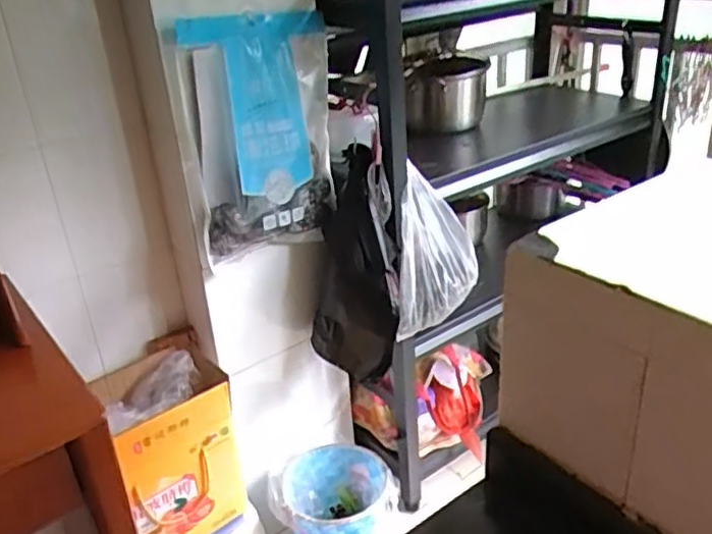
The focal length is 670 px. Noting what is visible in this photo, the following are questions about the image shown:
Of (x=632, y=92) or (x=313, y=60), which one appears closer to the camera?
(x=313, y=60)

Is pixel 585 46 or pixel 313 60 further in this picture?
pixel 585 46

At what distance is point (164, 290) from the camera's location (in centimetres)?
131.2

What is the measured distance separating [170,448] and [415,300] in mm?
517

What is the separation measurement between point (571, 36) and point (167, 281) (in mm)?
1521

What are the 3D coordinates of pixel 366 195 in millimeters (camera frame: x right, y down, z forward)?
(19, -136, 1272)

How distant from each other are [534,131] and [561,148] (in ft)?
1.574

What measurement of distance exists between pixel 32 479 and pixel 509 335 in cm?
56.3

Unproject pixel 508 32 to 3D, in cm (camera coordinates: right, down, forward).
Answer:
(47.5, -73.0, 208.7)

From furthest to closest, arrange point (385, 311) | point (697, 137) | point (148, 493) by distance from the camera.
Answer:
point (697, 137) > point (385, 311) > point (148, 493)

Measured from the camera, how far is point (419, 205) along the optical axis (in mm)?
1276

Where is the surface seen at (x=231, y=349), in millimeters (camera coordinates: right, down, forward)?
(-251, 165, 1352)

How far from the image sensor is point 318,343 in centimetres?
138.8

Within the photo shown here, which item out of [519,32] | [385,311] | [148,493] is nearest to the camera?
[148,493]

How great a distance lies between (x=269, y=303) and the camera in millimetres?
1348

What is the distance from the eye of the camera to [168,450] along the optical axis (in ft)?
3.834

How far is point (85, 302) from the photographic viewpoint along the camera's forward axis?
1.300 meters

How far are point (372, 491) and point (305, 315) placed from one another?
0.424 m

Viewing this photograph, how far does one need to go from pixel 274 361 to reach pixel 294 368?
0.233 feet

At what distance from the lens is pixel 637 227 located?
639 millimetres

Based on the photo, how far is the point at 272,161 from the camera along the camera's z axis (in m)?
1.274

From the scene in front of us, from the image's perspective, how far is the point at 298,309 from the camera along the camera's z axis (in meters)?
1.379
